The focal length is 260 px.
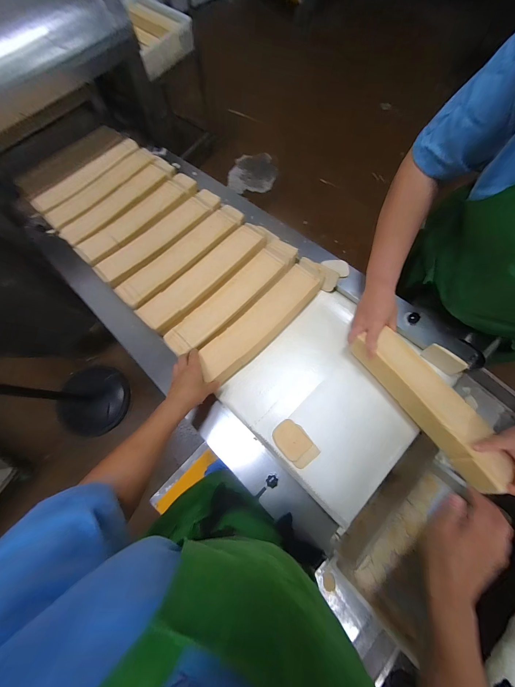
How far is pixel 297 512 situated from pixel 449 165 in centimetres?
65.6

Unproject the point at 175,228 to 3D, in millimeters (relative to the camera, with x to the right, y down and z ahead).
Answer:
(-231, -321, 724)

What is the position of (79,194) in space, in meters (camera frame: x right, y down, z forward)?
(-0.560, -0.466, 0.810)

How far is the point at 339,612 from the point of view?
1.19 m

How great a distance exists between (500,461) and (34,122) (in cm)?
148.7

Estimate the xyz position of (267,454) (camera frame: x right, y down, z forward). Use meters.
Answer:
(0.021, 0.230, 0.533)

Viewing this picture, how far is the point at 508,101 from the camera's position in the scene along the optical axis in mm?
329

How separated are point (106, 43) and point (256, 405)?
3.610 ft

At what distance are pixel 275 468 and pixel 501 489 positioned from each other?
1.240ft

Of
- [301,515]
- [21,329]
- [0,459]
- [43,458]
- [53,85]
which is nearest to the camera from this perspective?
[301,515]

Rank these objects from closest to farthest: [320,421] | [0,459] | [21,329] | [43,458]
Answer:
[320,421] → [21,329] → [0,459] → [43,458]

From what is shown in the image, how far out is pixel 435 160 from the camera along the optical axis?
427mm

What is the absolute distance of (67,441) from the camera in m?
1.36

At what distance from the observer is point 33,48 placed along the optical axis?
64.8 cm

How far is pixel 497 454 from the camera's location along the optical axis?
442 millimetres

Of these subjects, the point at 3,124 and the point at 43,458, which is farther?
the point at 43,458

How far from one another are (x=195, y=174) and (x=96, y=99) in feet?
1.52

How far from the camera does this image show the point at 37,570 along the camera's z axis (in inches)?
7.40

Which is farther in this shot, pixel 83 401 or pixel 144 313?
pixel 83 401

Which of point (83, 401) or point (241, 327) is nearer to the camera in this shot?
point (241, 327)

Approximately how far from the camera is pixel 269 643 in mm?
191

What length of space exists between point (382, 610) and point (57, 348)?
192.8 cm

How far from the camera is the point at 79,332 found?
143.2 centimetres
